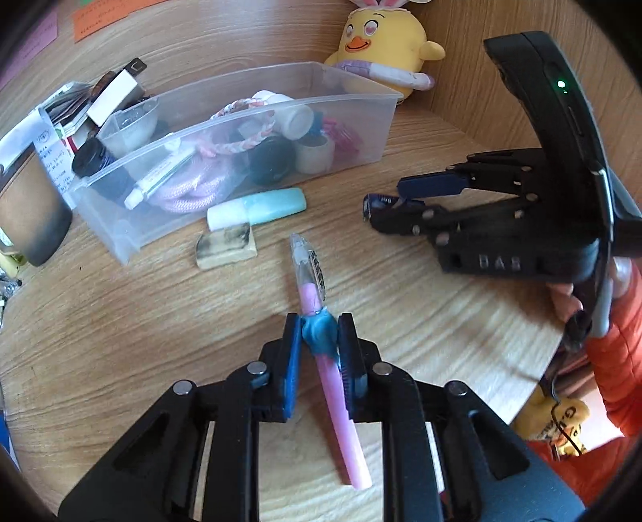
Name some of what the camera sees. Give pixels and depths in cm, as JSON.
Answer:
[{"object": "pink plastic pen", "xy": [321, 321], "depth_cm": 11.9}]

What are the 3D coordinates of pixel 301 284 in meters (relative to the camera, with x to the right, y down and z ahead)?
(-0.010, 0.014, 0.133)

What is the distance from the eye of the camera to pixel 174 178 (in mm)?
131

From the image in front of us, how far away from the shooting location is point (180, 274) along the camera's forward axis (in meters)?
0.144

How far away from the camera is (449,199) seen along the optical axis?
199 mm

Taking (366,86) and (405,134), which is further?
(405,134)

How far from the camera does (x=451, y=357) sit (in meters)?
0.119

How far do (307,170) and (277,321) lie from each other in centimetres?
12.3

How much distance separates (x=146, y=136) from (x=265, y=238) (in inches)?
8.28

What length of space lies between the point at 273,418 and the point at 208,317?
8.5 cm

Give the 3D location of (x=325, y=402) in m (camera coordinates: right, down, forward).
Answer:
(0.002, 0.070, 0.106)

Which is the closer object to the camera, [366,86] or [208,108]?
[366,86]

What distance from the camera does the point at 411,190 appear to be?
18.4 cm

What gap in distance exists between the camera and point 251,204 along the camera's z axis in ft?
0.538

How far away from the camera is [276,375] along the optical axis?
0.250 ft

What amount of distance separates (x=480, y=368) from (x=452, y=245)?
3.20 inches

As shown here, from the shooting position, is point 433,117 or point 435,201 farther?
point 433,117

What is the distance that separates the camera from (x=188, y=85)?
18.8 cm
